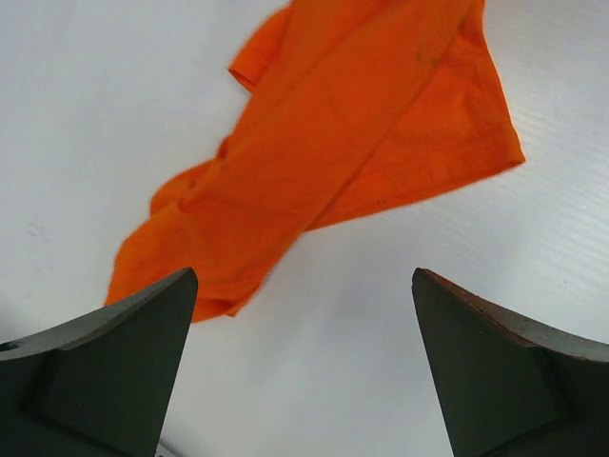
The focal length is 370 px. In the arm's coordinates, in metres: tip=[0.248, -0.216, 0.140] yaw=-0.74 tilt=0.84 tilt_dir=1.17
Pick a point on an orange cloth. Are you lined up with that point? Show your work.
Orange cloth: at (375, 113)
Spot straight below the gripper: (367, 240)
Offset right in the picture ≈ 0.009 m
Offset up in the picture ≈ 0.084 m
Picture right, in the arm's axes = (cos(yaw), sin(yaw)) = (cos(-0.74), sin(-0.74)) = (0.738, -0.674)
Picture up, in the arm's axes = (-sin(yaw), cos(yaw)) = (0.674, 0.738)
Move = offset right × picture right + offset up × picture up = 0.009 × (0.738, -0.674) + 0.084 × (0.674, 0.738) = (0.063, 0.056) m
Goal = tip + move = (0.248, -0.216) + (0.063, 0.056) = (0.311, -0.160) m
Distance to move = √(0.063² + 0.056²) = 0.084 m
Lined up (within 0.02 m)? 0.084 ≥ 0.02, so no
